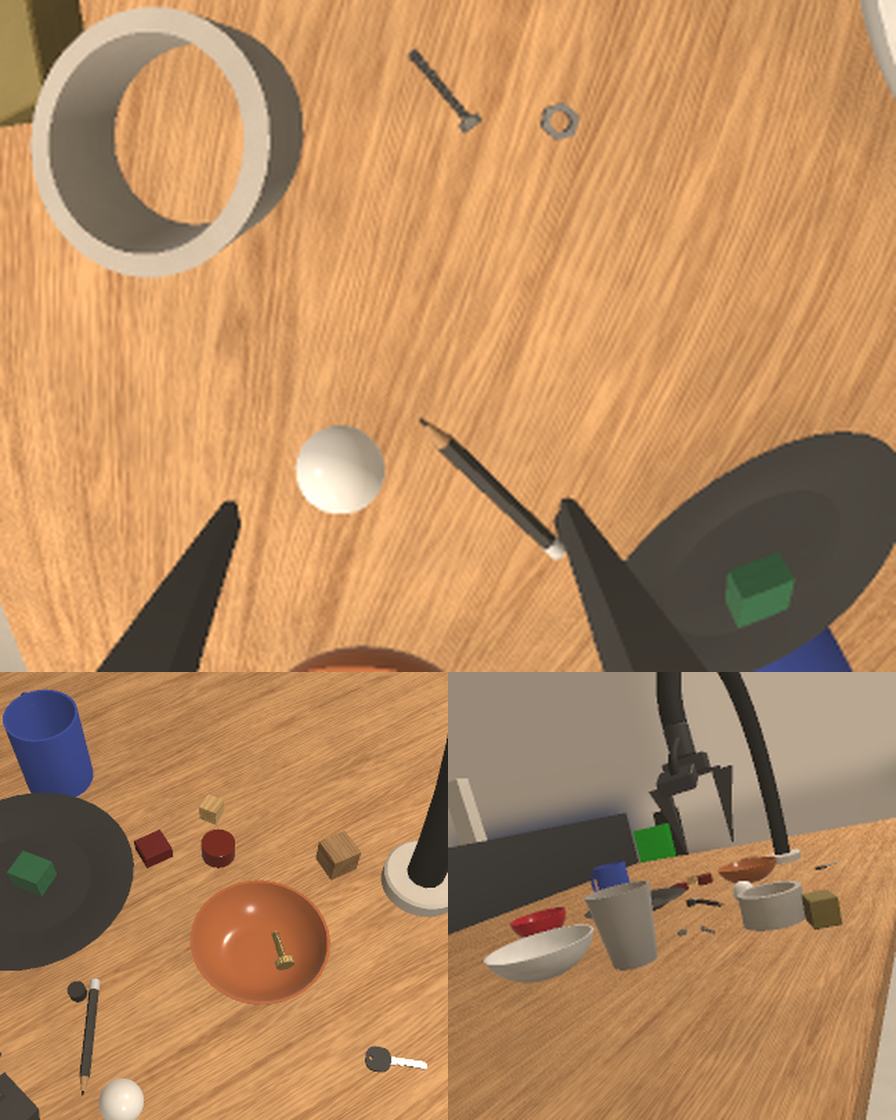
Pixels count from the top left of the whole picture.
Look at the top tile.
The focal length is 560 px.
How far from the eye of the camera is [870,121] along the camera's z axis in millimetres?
199

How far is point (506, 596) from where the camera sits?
304 mm

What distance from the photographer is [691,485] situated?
0.901ft

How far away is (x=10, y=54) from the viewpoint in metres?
0.143

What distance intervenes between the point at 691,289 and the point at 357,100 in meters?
0.161

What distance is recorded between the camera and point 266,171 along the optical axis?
16.1cm

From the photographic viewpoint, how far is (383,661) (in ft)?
0.918

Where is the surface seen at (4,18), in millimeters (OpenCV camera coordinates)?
(-162, -123, 137)

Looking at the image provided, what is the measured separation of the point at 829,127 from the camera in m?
0.201

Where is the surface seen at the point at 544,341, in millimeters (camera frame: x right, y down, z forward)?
(42, 2, 239)

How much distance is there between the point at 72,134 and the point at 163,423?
15.0 cm

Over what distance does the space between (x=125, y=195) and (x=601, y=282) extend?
0.203 metres

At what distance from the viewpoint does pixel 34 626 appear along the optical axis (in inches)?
13.04

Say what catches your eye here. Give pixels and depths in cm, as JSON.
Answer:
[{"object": "nut", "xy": [571, 121], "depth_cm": 19.8}, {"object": "pencil", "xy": [494, 491], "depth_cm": 25.9}, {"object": "bolt", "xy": [444, 92], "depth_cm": 19.2}, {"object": "ball", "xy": [339, 471], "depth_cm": 22.0}, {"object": "block", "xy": [22, 48], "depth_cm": 14.3}]

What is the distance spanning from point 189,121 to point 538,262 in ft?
0.504
